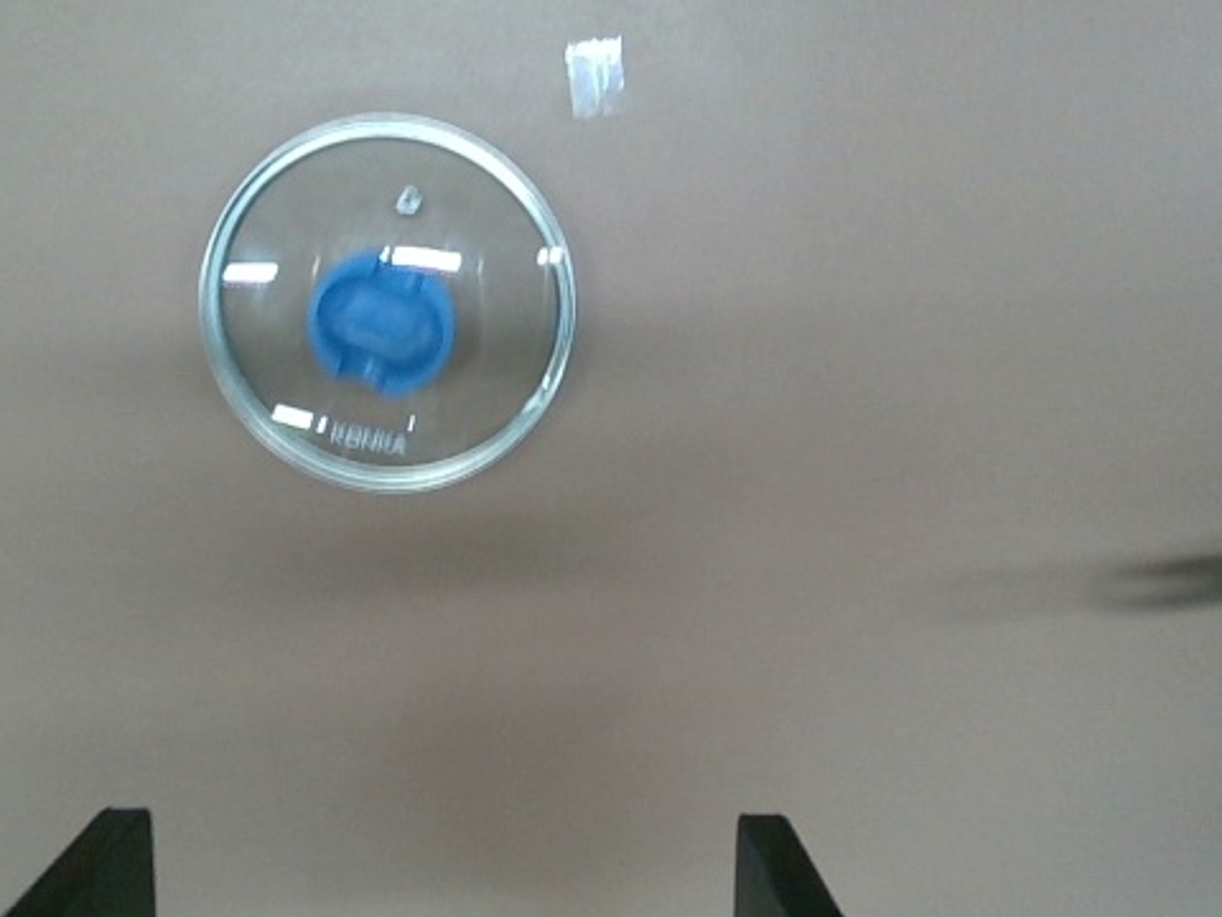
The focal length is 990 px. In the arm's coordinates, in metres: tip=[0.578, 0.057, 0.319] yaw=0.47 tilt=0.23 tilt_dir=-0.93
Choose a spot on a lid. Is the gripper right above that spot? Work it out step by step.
Lid: pixel (388, 268)
Where the gripper would land: (461, 382)
Error right in the picture ≈ -0.029 m
Error up in the picture ≈ 0.061 m
Picture right, in the arm's axes = (cos(yaw), sin(yaw)) = (cos(0.47), sin(0.47)) = (0.892, 0.453)
Picture up, in the arm's axes = (-sin(yaw), cos(yaw)) = (-0.453, 0.892)
Move = error right * picture right + error up * picture up = -0.029 * (0.892, 0.453) + 0.061 * (-0.453, 0.892) = (-0.054, 0.041) m
Target = tip + move = (0.578, 0.057) + (-0.054, 0.041) = (0.524, 0.098) m
Distance to move = sqrt((-0.054)^2 + 0.041^2) = 0.068 m
Lined up (within 0.02 m)? 0.068 >= 0.02, so no
